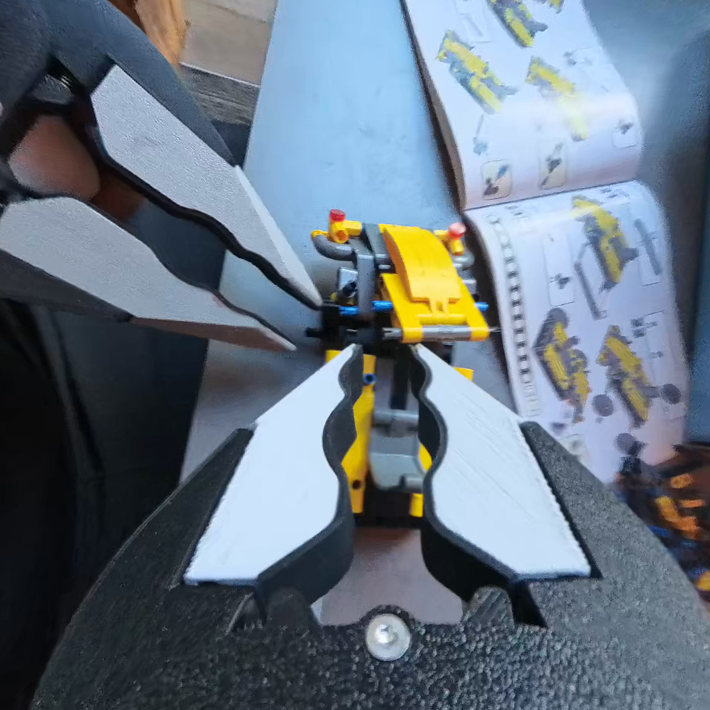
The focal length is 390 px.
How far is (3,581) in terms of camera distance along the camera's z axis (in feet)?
0.673

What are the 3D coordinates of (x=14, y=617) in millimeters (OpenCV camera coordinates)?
(-179, 142, 212)

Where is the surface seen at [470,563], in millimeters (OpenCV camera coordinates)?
(20, 37, 62)

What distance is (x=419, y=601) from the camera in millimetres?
194

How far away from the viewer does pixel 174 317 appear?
0.498 ft

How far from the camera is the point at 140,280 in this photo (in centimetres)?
14.6

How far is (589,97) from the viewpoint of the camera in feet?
0.800

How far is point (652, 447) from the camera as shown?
224 mm

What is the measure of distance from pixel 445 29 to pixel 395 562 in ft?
1.029

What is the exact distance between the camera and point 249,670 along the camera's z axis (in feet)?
0.151

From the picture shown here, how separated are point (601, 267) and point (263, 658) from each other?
0.261m

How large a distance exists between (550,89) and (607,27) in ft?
0.285

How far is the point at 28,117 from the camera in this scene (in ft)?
0.441

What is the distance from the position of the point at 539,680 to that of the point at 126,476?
285 millimetres

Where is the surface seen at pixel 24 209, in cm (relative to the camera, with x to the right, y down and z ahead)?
(-9.7, -4.2, 13.1)

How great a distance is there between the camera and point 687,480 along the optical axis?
0.220 meters

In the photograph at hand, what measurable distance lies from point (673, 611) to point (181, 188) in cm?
17.3

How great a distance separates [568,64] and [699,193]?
127 millimetres
